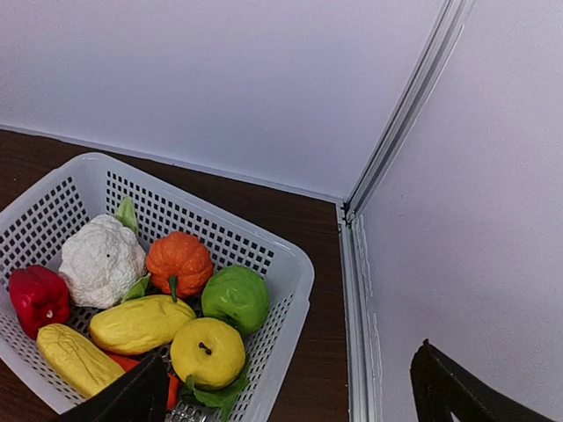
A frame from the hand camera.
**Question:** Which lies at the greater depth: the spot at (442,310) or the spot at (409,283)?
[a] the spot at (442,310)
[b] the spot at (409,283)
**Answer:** [b] the spot at (409,283)

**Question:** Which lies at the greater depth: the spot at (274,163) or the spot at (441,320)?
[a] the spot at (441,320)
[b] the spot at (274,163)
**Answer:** [b] the spot at (274,163)

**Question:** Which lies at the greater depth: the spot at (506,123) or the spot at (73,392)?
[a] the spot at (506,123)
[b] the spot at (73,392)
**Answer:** [a] the spot at (506,123)

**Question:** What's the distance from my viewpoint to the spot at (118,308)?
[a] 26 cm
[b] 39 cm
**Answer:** [a] 26 cm

